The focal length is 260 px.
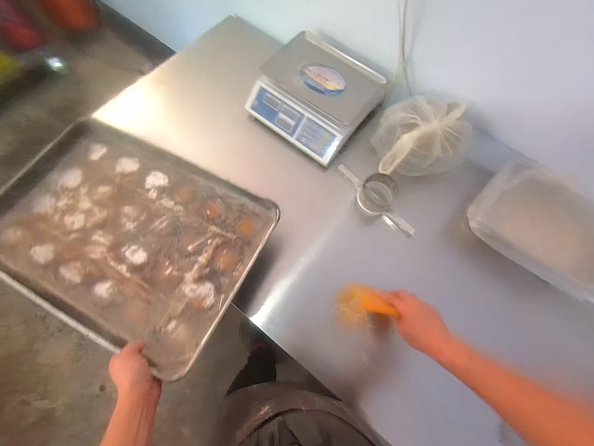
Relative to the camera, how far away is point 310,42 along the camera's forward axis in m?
0.844

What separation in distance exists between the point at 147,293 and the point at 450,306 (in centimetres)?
84.3

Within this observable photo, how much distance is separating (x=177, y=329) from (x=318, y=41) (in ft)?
3.027

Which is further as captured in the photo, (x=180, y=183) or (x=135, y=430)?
(x=180, y=183)

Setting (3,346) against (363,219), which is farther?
(3,346)

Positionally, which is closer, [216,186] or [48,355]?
[216,186]

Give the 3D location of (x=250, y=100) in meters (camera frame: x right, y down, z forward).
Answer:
(-0.149, -0.393, 0.841)

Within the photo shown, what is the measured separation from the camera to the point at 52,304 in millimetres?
521

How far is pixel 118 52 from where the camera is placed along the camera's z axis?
6.700ft

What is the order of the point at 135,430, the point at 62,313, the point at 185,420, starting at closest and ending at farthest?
the point at 135,430, the point at 62,313, the point at 185,420

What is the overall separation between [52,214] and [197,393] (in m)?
1.144

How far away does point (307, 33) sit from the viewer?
85.8 cm

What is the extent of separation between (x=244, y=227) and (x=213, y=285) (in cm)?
15.0

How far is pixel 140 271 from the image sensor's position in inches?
22.83

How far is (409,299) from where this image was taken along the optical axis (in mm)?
574

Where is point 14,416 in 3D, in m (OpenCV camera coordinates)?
(-1.362, 0.932, 1.261)

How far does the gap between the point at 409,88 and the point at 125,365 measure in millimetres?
976

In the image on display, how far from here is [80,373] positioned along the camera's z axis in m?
1.313

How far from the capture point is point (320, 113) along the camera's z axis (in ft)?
2.541

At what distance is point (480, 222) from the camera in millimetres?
716

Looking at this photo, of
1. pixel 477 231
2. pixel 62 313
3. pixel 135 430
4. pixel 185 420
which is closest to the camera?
pixel 135 430

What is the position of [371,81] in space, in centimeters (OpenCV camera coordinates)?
(23.1, -43.9, 80.9)

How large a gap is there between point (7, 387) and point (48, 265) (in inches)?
51.29
